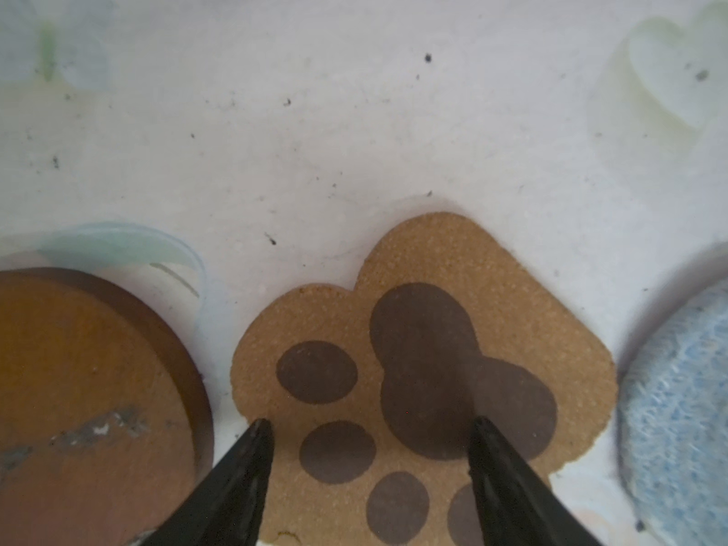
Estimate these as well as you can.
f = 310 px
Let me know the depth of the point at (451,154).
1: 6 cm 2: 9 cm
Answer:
2
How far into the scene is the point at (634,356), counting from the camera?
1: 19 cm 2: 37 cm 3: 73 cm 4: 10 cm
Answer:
4
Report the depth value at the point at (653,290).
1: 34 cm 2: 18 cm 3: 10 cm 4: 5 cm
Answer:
3
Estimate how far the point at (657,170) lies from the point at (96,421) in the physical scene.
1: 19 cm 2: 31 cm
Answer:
1
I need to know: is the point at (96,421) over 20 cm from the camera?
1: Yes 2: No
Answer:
2
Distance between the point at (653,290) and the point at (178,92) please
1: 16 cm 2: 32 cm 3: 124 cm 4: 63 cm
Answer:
1
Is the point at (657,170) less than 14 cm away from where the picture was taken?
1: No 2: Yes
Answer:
2
